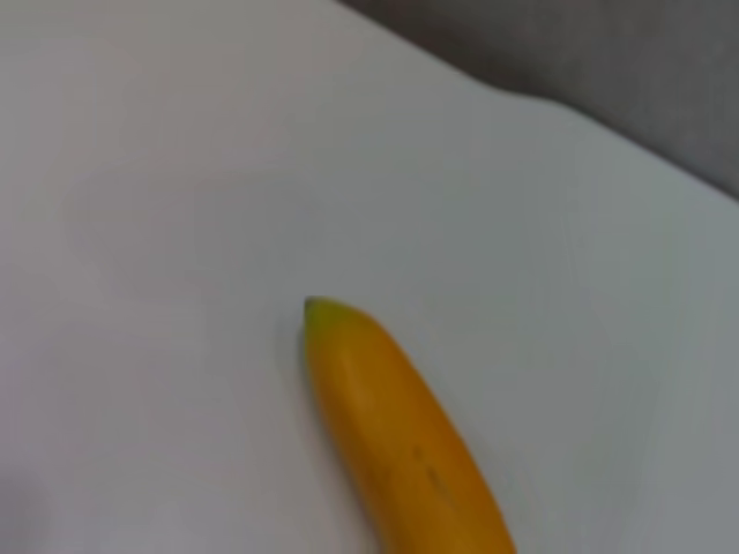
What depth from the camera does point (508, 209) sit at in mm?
360

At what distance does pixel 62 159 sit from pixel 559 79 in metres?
0.295

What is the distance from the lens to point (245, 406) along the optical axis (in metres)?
0.243

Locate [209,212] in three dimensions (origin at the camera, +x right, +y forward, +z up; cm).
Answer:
(-7.0, 29.2, 2.7)

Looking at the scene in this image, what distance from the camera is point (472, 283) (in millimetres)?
314

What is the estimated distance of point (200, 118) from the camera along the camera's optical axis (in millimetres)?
325

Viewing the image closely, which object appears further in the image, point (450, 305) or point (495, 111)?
point (495, 111)

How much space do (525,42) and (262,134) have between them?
19.4 centimetres

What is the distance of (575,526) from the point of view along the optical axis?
0.254 metres

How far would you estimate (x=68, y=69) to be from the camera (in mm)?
316

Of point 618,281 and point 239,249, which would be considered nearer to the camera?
point 239,249

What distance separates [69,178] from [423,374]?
0.160m

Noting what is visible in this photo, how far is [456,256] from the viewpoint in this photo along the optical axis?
0.323m

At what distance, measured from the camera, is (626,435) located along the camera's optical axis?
287 mm

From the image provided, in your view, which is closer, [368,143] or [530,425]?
[530,425]

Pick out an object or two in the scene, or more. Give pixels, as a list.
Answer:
- banana (398, 439)

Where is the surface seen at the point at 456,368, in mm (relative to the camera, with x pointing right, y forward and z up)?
(32, 282, -36)

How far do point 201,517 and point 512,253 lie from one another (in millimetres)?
189
